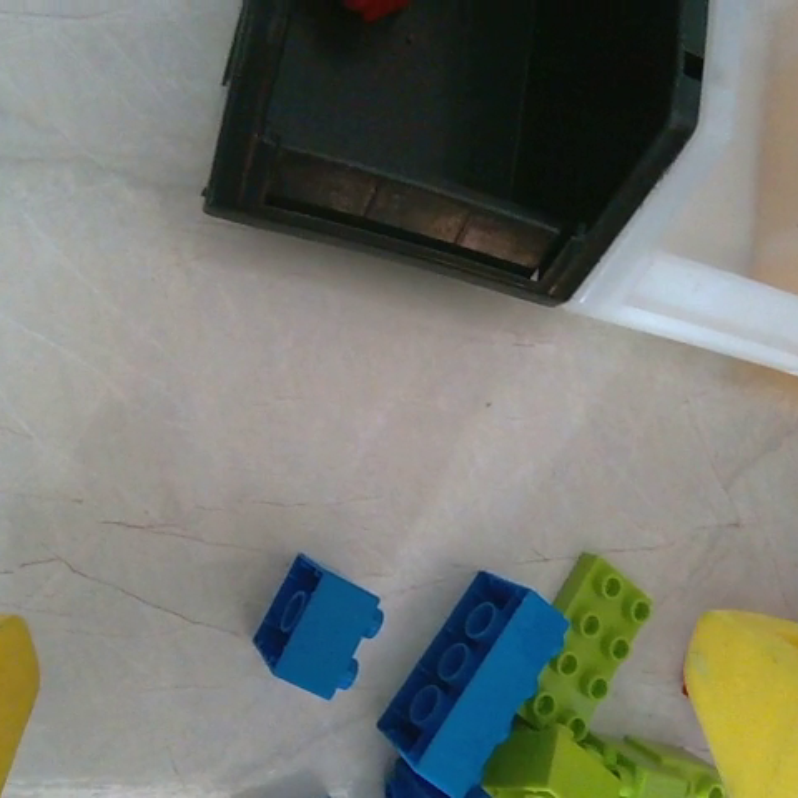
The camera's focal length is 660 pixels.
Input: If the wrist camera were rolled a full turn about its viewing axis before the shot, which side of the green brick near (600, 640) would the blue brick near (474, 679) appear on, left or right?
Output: left
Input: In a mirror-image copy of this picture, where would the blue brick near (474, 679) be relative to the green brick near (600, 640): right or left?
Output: right
